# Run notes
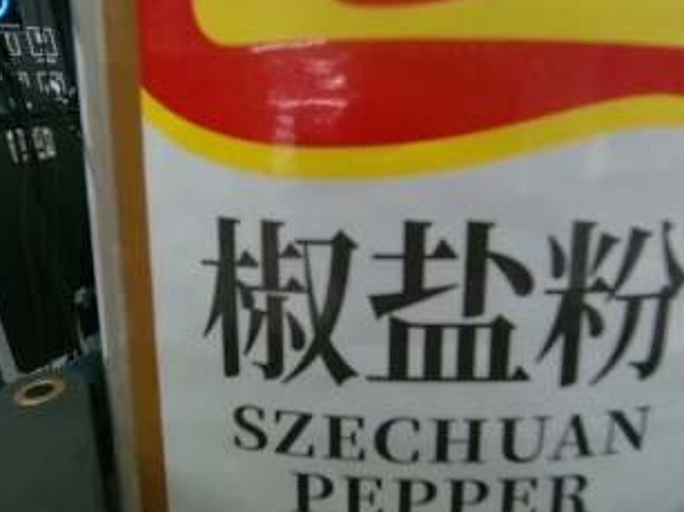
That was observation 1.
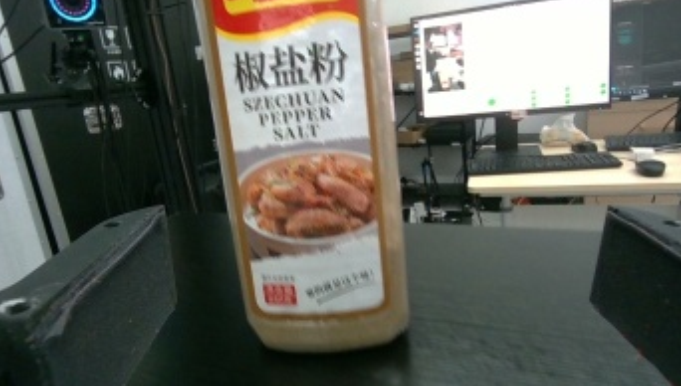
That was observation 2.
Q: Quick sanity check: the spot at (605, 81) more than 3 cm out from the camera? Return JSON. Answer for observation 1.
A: {"value": true}
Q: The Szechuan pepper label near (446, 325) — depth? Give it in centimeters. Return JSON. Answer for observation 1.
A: {"value_cm": 5.3}
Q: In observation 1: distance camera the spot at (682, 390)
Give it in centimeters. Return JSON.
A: {"value_cm": 5.7}
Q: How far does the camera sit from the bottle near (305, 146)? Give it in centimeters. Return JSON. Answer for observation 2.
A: {"value_cm": 15.8}
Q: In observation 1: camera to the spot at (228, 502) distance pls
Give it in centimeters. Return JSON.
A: {"value_cm": 6.0}
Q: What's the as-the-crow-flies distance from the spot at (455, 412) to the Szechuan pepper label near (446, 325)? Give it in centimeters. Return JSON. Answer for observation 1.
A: {"value_cm": 1.0}
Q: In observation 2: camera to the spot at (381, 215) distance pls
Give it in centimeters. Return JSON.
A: {"value_cm": 16.4}
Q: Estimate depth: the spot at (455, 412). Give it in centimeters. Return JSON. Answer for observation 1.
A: {"value_cm": 5.5}
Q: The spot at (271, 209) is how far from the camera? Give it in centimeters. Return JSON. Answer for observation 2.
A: {"value_cm": 16.5}
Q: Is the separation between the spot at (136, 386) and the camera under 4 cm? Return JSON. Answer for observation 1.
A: {"value": false}
